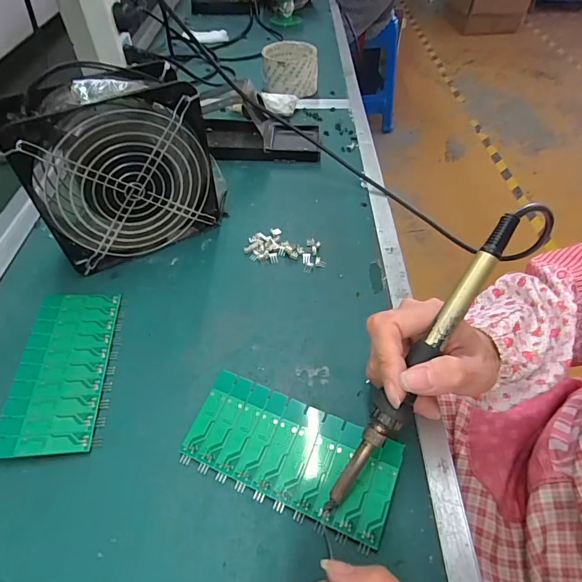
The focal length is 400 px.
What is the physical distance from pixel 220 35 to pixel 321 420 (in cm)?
80.6

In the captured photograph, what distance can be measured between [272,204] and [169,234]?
0.123 metres

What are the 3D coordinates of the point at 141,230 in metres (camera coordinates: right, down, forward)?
(-0.141, -0.057, 0.373)

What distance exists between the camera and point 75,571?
0.231 meters

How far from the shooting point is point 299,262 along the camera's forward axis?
39.0cm

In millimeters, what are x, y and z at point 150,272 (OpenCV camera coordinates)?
(-135, -18, 381)

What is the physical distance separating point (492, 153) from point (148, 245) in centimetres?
210.4

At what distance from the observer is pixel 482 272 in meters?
0.223

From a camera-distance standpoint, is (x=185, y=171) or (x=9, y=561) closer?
(x=9, y=561)

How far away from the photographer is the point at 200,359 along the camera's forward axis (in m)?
0.323

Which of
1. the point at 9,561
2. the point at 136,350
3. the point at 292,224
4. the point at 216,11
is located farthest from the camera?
the point at 216,11

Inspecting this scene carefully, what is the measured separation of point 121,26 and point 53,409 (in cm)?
49.8

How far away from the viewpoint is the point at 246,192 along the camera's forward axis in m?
0.463

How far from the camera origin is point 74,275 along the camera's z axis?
0.373m

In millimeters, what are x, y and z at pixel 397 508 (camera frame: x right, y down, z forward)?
(67, 138, 250)

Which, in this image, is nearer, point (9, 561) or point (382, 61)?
point (9, 561)

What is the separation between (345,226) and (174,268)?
0.597 feet

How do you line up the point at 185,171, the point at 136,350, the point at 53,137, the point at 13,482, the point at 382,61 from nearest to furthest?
the point at 13,482
the point at 53,137
the point at 136,350
the point at 185,171
the point at 382,61

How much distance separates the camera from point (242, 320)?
34.5cm

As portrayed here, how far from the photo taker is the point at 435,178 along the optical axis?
6.077 ft

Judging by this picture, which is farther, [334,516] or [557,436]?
[557,436]

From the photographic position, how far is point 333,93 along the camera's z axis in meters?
0.627

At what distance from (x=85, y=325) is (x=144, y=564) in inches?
7.38
